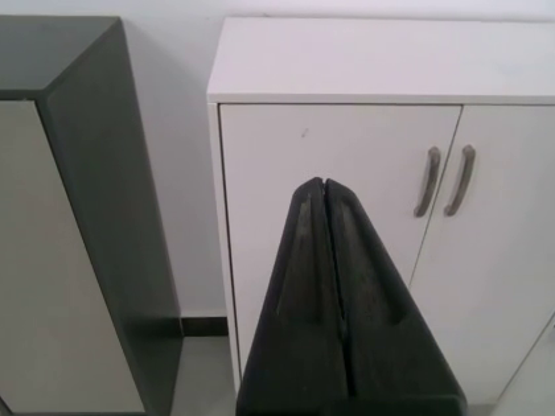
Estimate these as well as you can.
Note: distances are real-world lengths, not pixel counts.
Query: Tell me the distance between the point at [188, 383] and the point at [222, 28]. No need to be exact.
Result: Approximately 772 mm
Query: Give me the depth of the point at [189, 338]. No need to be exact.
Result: Approximately 1087 mm
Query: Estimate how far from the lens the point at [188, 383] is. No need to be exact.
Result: Approximately 1010 mm
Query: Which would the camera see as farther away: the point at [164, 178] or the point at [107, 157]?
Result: The point at [164, 178]
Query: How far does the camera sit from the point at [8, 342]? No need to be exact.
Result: Approximately 662 mm
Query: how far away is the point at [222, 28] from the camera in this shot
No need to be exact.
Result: Approximately 645 mm
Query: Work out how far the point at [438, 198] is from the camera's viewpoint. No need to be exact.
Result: Approximately 503 mm
